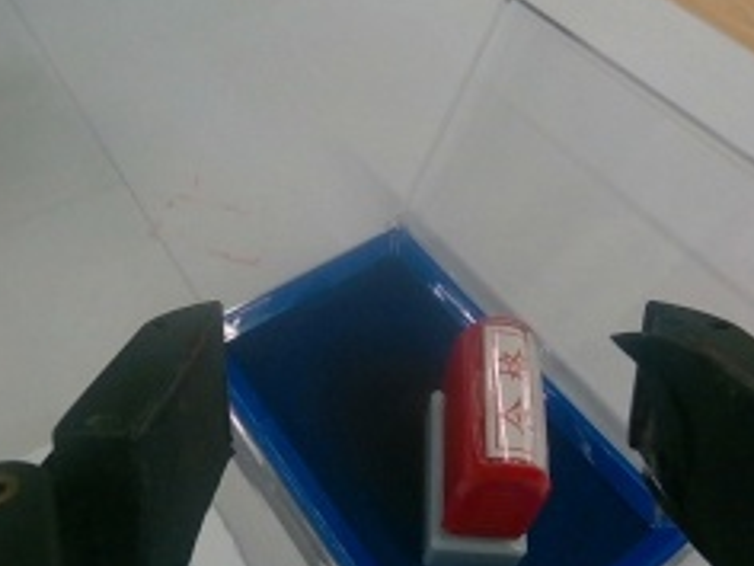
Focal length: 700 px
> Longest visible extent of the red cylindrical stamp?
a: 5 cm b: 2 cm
a
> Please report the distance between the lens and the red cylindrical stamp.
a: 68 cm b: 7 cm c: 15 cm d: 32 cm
c
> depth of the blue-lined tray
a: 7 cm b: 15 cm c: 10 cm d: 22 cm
d
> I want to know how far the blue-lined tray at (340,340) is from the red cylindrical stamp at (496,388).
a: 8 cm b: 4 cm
a
